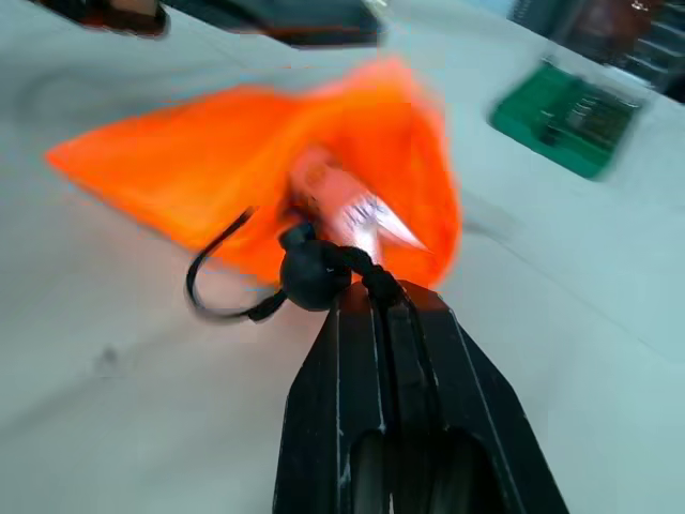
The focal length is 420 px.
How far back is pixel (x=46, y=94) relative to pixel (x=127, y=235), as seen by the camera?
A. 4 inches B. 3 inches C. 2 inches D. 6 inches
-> C
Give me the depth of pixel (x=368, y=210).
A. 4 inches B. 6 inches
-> B
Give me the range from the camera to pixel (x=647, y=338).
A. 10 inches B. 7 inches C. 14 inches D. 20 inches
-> A
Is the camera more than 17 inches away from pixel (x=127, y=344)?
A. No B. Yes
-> A
